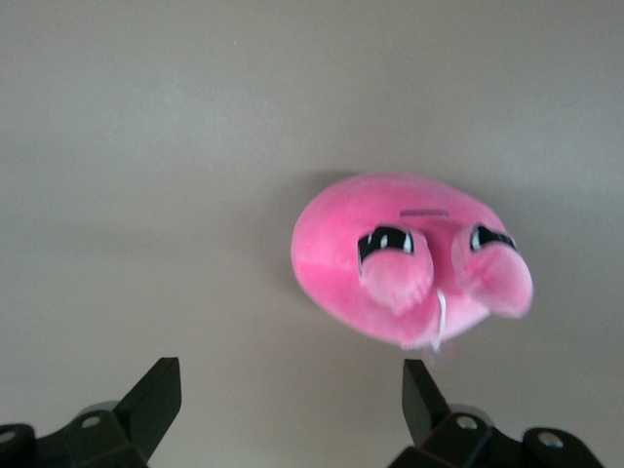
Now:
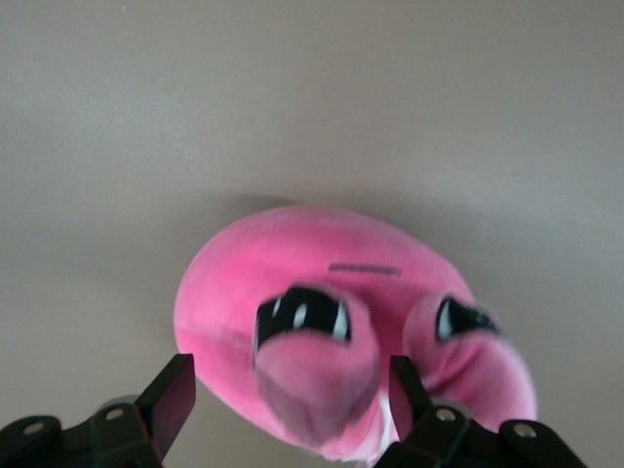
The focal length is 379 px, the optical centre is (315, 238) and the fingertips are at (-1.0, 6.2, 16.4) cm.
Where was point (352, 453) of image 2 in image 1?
[421, 335]
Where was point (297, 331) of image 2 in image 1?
[383, 249]
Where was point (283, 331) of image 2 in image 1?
[374, 250]
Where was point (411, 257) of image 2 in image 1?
[456, 204]
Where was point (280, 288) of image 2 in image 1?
[369, 228]
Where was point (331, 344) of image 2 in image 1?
[402, 254]
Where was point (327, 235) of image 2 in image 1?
[396, 192]
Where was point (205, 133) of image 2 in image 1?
[296, 125]
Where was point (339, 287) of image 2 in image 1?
[407, 225]
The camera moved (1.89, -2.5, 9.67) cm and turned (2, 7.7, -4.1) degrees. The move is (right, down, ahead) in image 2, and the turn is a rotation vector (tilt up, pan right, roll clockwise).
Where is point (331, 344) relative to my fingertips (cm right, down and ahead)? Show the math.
In image 1: (402, 254)
Lens distortion: small
Corrected for the turn = (402, 254) rotated by (-2, -7.7, 4.1) degrees = (348, 271)
Shift in y = 271 − 344 = -73 px
Pixels from centre = 271 − 238 = 33 px
Depth = (focal length × move down − pixels from centre × move ahead) ÷ shift = (379 × (-2.5) − 33 × 9.67) ÷ (-73) = (-947.5 − 319.11) ÷ (-73) = -1266.61 ÷ (-73) = 17.4 cm
Right of the camera = (x − centre x) × depth ÷ focal length = (331 − 315) × 17.4 ÷ 379 = 0.7 cm
Down from the camera = (y − centre y) × depth ÷ focal length = (344 − 238) × 17.4 ÷ 379 = 4.9 cm
From the fingertips = (right, down, depth) − fingertips = (0.7, 4.9, 17.4) − (-1.0, 6.2, 16.4) = (1.7, -1.3, 1.0) cm
Between the fingers? maybe
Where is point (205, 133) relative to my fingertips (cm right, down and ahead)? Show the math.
In image 1: (296, 125)
Lens distortion: small
Corrected for the turn = (296, 125) rotated by (-2, -7.7, 4.1) degrees = (253, 135)
Shift in x = 253 − 205 = 48 px
Pixels from centre = 253 − 315 = -62 px
Depth = (focal length × move right − pixels from centre × move ahead) ÷ shift = (379 × 1.89 − (-62) × 9.67) ÷ 48 = (716.31 − (-599.54)) ÷ 48 = 1315.85 ÷ 48 = 27.4 cm
Right of the camera = (x − centre x) × depth ÷ focal length = (205 − 315) × 27.4 ÷ 379 = -8.0 cm
Down from the camera = (y − centre y) × depth ÷ focal length = (133 − 238) × 27.4 ÷ 379 = -7.6 cm
From the fingertips = (right, down, depth) − fingertips = (-8.0, -7.6, 27.4) − (-1.0, 6.2, 16.4) = (-7.0, -13.8, 11.0) cm
Between the fingers? no
